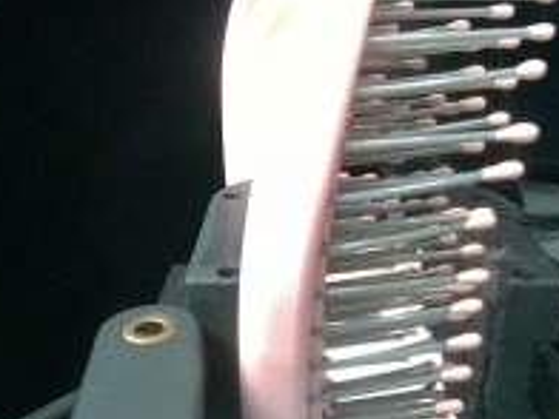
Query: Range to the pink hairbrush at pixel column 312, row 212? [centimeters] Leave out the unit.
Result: 6.7
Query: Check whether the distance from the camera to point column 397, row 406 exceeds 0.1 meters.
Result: No.
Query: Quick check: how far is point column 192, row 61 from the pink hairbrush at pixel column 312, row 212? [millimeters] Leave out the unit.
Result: 1222
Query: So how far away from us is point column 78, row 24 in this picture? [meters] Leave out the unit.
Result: 1.075
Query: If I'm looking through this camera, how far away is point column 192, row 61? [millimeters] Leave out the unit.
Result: 1239
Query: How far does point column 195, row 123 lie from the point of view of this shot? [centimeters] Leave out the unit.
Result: 127.7
